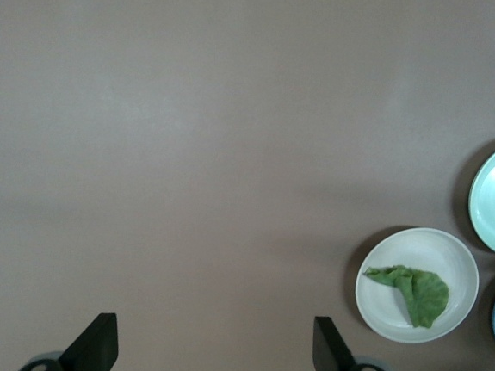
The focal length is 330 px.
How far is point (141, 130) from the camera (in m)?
0.537
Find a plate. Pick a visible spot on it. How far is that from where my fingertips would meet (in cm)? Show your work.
Where the fingertips would meet: at (215, 333), depth ≈ 16.4 cm
Plate: at (420, 248), depth ≈ 54.4 cm
Forward = object depth - fingertip depth = 54.4 - 16.4 = 38.0 cm
Right of the fingertips ≈ 31.2 cm
Down from the fingertips ≈ 0.6 cm
Total distance = sqrt(forward^2 + right^2 + down^2) = sqrt(38.0^2 + 31.2^2 + 0.6^2) = 49.2 cm
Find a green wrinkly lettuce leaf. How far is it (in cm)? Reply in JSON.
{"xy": [424, 291], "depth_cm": 54.4}
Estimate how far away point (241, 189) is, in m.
0.548
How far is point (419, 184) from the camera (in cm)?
53.6
